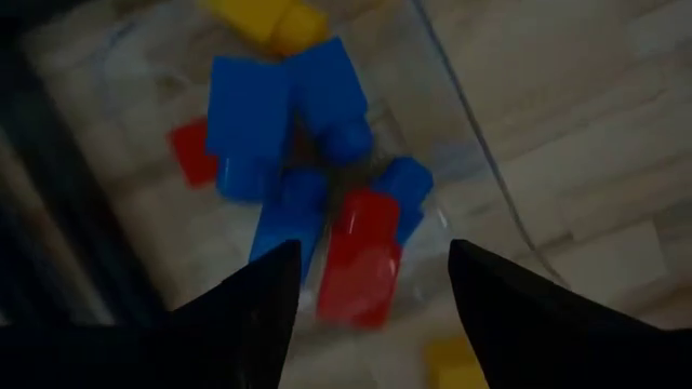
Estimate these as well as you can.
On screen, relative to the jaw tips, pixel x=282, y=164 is higher.
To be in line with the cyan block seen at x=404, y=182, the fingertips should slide 0.8 inches right.
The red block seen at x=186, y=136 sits 4.7 inches from the gripper's fingertips.
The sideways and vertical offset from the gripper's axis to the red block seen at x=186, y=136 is 3.5 inches left and 1.0 inches up.
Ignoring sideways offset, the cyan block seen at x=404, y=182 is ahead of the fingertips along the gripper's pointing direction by 3.1 inches.
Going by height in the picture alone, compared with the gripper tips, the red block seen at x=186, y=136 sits higher.
